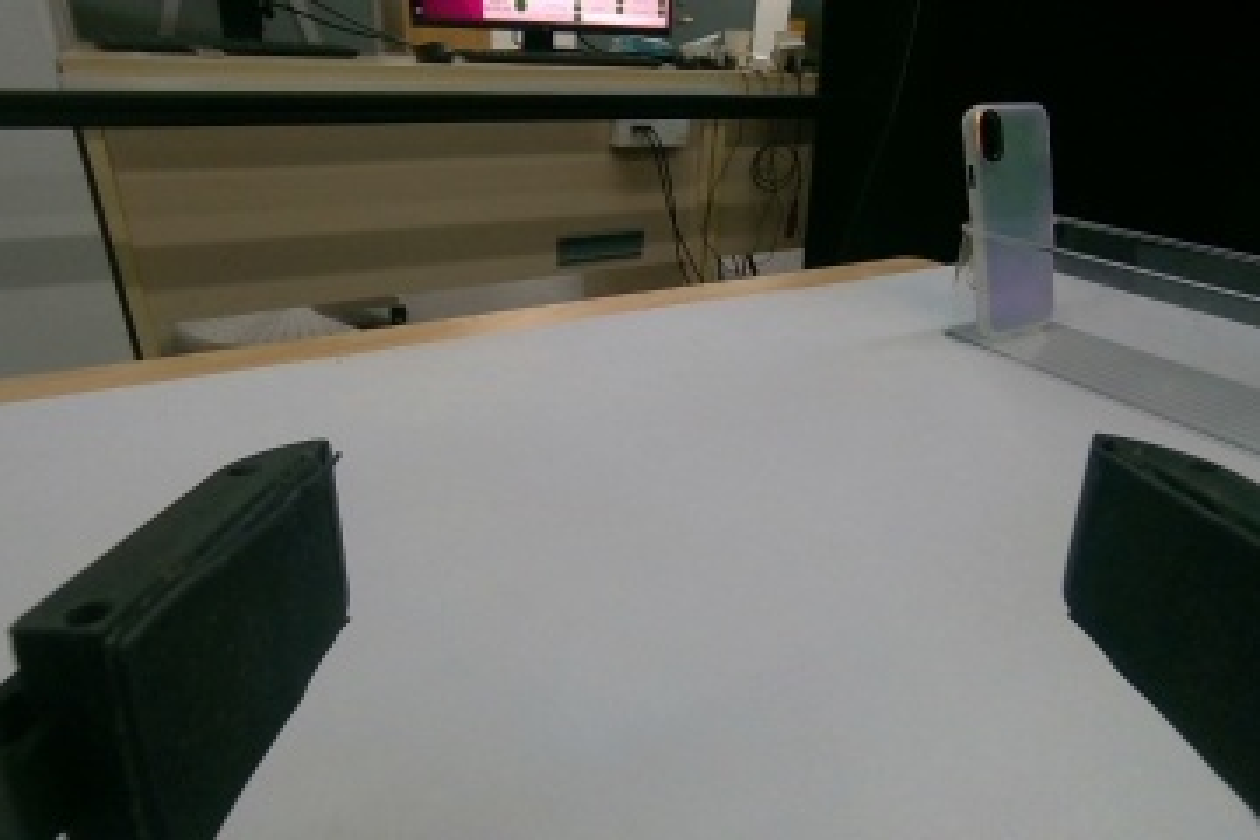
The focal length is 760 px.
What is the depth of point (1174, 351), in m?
0.435
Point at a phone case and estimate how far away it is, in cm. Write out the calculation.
Pixel: (1002, 211)
Opposite edges: (1009, 103), (1009, 334)
Apparent size = 334 - 103 = 231 px
Physical size ~ 14.7 cm
Distance = focal length * physical size / apparent size = 760 * 14.7 / 231 = 48.4 cm
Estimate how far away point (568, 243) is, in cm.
164.8
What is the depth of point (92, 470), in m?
0.315
